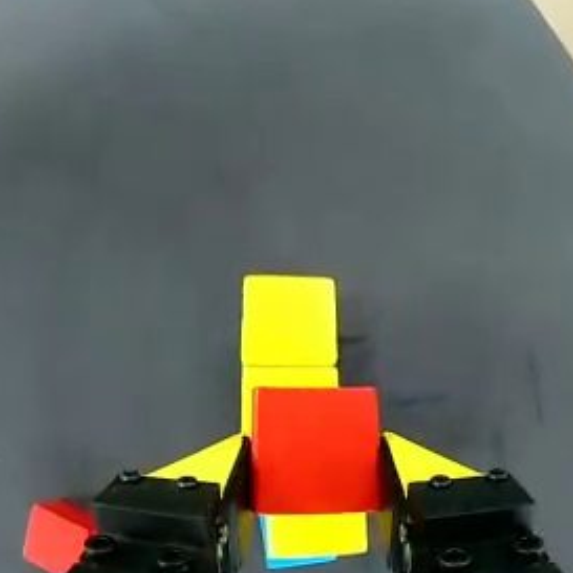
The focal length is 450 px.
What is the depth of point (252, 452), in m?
0.11
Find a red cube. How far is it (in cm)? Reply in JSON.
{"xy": [313, 435], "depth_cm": 11.0}
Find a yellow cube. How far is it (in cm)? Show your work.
Pixel: (286, 309)
Edge pixels: (242, 321), (336, 321)
Span in pixels = 336 − 242 = 94 px
Physical span ≈ 3.0 cm
Depth = focal length × physical span / span in pixels = 450 × 3.0 / 94 = 14.4 cm
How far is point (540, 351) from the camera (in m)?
0.24
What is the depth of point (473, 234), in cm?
26.8
